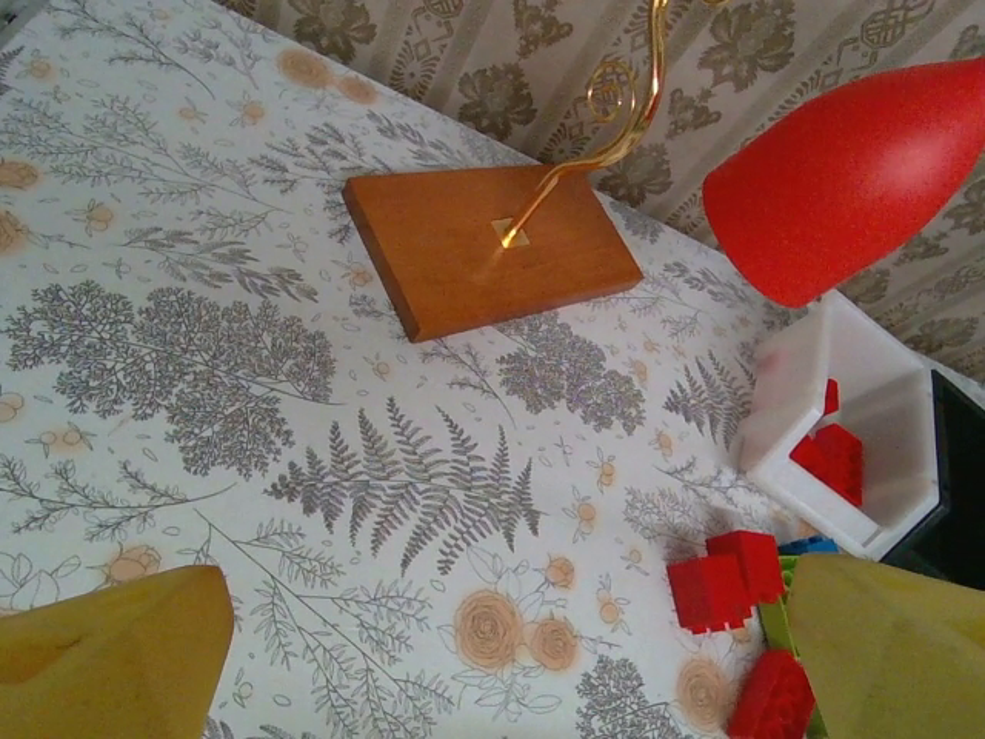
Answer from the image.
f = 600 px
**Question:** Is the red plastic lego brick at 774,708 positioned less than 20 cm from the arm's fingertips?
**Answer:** No.

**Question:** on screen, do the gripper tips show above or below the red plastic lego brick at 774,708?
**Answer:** Above.

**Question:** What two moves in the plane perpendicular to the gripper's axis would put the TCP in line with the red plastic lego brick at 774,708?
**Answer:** Right 0.163 m and down 0.264 m.

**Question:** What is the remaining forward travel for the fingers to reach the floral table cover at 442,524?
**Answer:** Approximately 0.196 m.

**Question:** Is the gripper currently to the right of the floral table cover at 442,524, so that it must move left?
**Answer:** Yes.

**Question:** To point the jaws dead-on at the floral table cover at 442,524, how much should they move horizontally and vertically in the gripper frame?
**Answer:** Left 0.034 m and down 0.153 m.

